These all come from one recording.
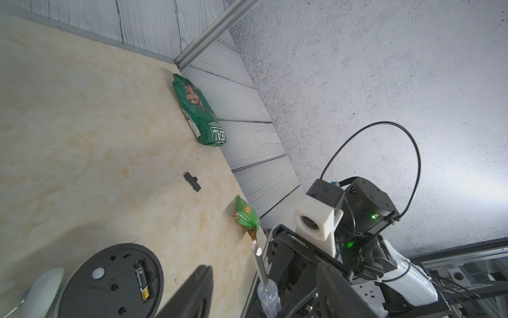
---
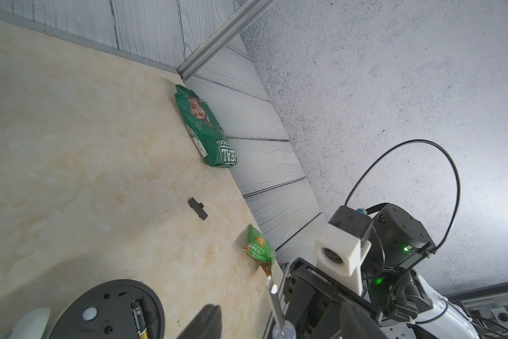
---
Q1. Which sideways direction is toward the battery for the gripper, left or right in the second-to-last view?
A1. Left

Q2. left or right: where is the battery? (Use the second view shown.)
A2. Left

